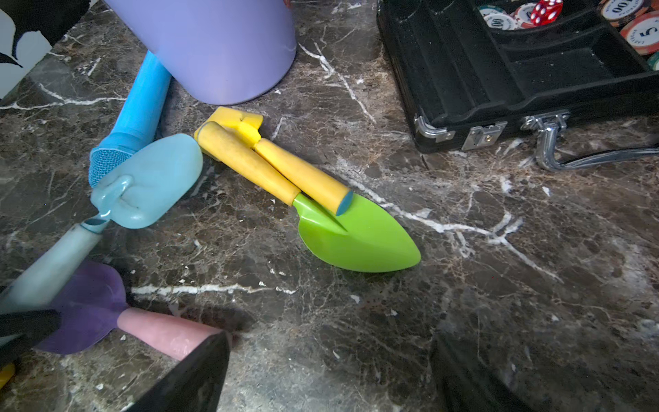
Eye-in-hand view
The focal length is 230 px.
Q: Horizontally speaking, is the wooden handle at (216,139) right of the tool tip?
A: No.
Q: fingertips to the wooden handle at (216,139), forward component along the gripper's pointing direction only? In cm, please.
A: 16.0 cm.
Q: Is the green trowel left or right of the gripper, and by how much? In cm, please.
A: Right 2.7 cm.
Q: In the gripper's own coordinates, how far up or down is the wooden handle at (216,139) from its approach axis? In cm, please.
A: Up 4.7 cm.
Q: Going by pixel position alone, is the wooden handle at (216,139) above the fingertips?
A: Yes.
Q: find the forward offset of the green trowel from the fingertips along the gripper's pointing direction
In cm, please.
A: 10.0 cm.
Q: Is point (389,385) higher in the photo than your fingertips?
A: No.
